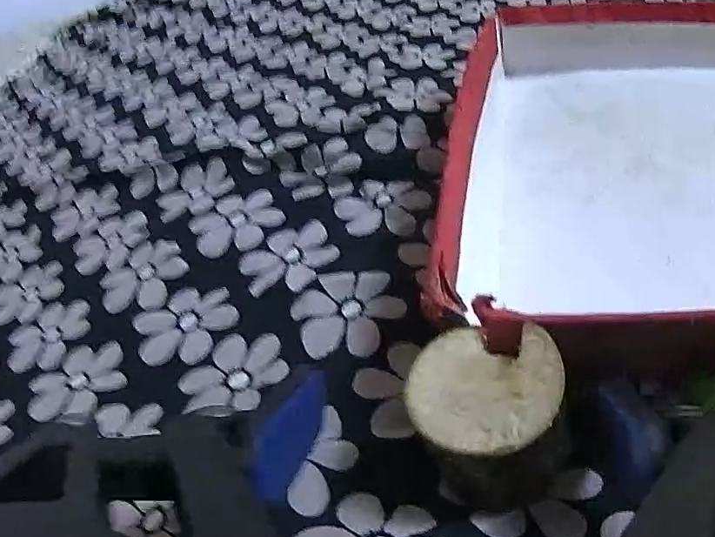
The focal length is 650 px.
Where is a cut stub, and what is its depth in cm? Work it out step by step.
Pixel: (485, 411)
Endpoints: (413, 424), (562, 412)
Apparent size = sqrt((562 - 413)**2 + (424 - 412)**2) = 149 px
True size ~ 3.1 cm
Depth = focal length * true size / apparent size = 650 * 3.1 / 149 = 13.5 cm
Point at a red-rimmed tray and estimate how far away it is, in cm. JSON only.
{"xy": [664, 183], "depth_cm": 23.5}
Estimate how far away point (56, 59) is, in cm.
49.1
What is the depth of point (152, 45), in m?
0.462
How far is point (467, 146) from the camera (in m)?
0.219
